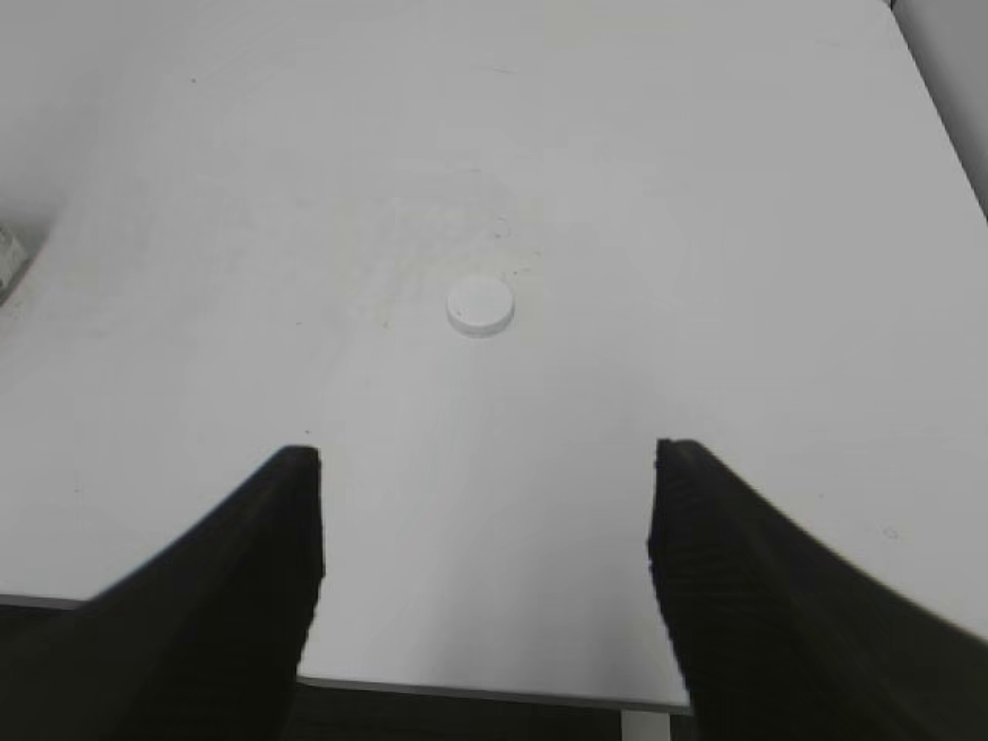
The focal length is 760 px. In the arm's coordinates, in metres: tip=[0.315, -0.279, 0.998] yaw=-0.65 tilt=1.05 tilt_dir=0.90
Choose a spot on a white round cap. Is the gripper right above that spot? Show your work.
White round cap: pixel (482, 301)
Going straight down, the gripper lands at: (469, 739)
Offset right in the picture: about 0.008 m
Offset up in the picture: about 0.229 m
Picture right, in the arm's axes = (cos(yaw), sin(yaw)) = (cos(-0.65), sin(-0.65)) = (0.796, -0.605)
Picture up, in the arm's axes = (-sin(yaw), cos(yaw)) = (0.605, 0.796)
Move = offset right * picture right + offset up * picture up = 0.008 * (0.796, -0.605) + 0.229 * (0.605, 0.796) = (0.145, 0.177) m
Target = tip + move = (0.315, -0.279) + (0.145, 0.177) = (0.460, -0.102) m
Distance to move = sqrt(0.145^2 + 0.177^2) = 0.229 m
Lined up (within 0.02 m)? 0.229 >= 0.02, so no
